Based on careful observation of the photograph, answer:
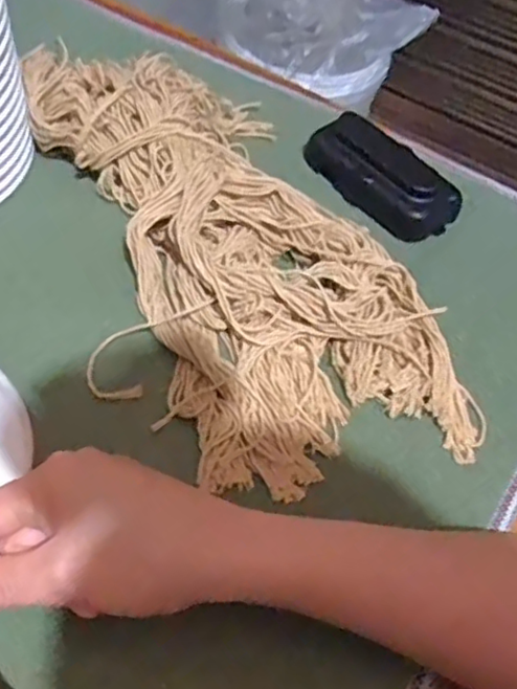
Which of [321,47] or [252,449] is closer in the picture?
[252,449]

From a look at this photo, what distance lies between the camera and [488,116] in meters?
1.557

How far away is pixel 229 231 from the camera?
40.7 centimetres

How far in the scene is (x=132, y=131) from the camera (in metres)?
0.416

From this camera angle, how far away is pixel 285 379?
35.7cm

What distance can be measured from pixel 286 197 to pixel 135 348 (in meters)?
0.132

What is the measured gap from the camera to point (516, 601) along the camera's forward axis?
0.842 ft

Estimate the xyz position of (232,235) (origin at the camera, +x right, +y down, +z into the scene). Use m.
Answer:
(-0.016, -0.065, 0.402)

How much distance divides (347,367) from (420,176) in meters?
0.150

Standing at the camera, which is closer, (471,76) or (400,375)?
(400,375)

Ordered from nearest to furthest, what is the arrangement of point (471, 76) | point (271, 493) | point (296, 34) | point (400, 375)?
point (271, 493) < point (400, 375) < point (296, 34) < point (471, 76)

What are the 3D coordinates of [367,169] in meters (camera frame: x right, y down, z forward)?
(0.070, -0.113, 0.443)

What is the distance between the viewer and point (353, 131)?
45.4 cm

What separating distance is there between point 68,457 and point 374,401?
16.8cm

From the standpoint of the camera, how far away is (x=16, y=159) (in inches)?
17.38

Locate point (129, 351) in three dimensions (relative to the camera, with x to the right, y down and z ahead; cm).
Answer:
(-7.2, 0.4, 36.4)

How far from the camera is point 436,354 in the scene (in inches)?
14.32

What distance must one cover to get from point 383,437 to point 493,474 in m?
0.060

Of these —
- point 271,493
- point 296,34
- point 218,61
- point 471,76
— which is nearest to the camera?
point 271,493

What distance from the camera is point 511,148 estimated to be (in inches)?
62.27

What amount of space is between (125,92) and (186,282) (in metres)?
0.143

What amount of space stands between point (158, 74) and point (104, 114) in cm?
5.5
